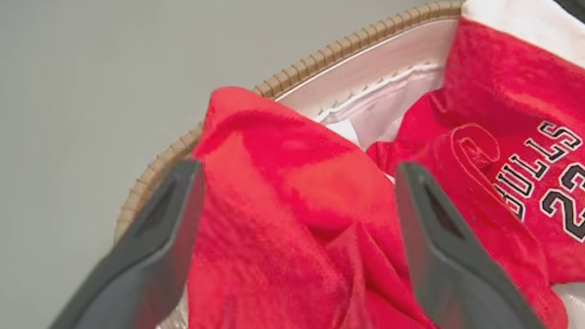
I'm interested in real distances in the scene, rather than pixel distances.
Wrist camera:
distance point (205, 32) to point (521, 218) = 13.1 in
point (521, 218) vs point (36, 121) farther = point (36, 121)
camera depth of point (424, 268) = 3.5 in
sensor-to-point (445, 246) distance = 3.3 in
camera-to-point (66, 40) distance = 18.2 in
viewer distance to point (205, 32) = 18.6 in
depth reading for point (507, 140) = 11.3 in
